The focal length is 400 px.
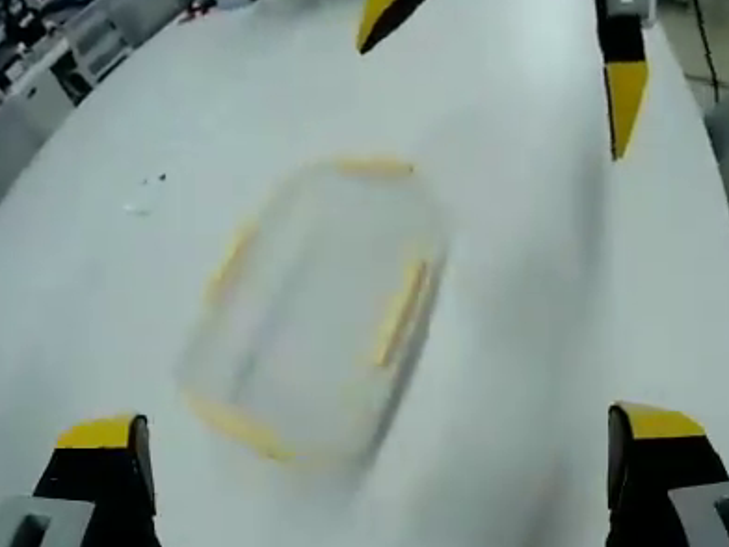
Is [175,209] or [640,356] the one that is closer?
[640,356]

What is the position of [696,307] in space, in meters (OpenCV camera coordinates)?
(0.234, 0.032, 0.206)

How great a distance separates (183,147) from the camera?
44.1 cm

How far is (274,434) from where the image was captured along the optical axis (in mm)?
241

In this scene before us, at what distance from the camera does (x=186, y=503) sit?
0.735 feet

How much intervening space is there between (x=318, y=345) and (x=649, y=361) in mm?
224

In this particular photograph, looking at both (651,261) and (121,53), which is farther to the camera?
(121,53)

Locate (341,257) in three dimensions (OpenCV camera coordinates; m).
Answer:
(-0.018, -0.012, 0.301)

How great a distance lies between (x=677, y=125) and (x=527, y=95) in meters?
0.17

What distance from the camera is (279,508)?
21.4 centimetres

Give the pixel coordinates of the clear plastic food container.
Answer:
[304, 307]

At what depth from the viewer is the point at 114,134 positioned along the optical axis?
21.06 inches

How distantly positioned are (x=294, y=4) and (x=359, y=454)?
0.78m

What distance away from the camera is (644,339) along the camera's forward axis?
0.21 meters

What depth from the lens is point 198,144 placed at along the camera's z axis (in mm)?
437

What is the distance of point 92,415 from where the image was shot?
0.899 ft

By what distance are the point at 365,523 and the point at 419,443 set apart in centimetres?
6.0

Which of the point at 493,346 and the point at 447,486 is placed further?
the point at 493,346
